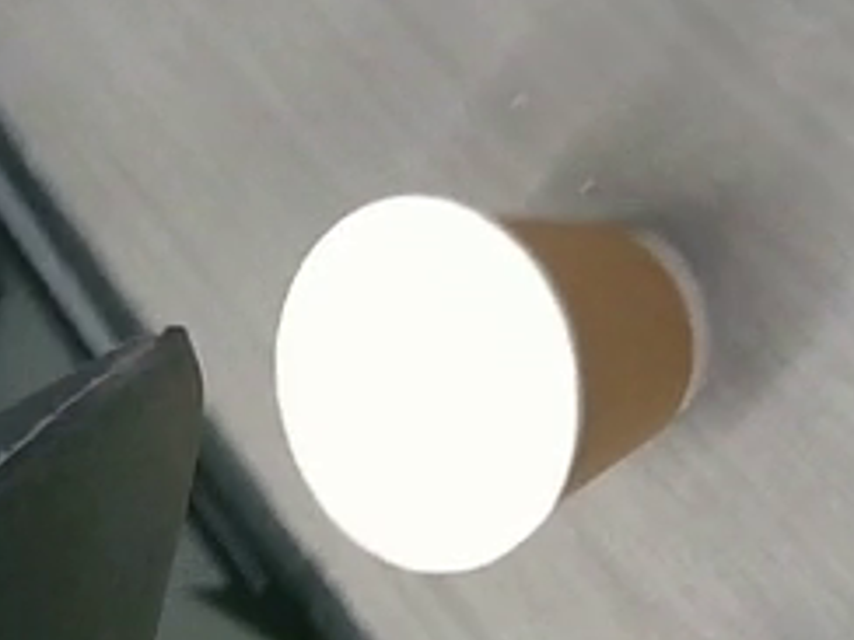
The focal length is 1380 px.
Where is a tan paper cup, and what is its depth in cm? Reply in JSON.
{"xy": [470, 361], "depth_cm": 31.4}
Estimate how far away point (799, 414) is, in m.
0.371
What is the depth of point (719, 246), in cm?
38.1
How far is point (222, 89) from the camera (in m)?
0.481
